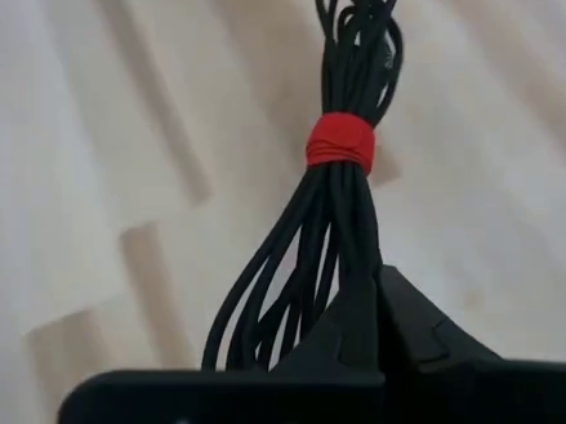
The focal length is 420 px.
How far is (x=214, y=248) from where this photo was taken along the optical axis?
0.636 feet

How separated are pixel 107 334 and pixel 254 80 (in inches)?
5.73

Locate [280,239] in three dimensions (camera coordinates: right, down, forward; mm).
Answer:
(0, 8, 125)

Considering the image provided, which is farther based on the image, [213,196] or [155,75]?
[155,75]

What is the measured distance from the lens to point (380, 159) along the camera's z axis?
213mm

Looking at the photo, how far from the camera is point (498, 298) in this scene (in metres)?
0.18

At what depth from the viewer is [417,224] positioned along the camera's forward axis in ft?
0.65

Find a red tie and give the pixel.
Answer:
(339, 143)

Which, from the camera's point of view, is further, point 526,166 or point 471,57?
point 471,57

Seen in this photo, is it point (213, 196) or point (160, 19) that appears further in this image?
point (160, 19)

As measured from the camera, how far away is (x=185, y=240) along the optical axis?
195 millimetres

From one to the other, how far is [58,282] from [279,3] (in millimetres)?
197

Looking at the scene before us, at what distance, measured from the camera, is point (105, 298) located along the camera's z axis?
0.606ft

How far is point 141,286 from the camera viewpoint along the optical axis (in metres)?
0.19

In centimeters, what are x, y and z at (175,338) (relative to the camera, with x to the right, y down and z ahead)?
(-4.4, 5.2, 17.8)

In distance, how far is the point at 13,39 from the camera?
24.3 cm

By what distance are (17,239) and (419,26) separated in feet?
0.81

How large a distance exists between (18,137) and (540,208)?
0.26 metres
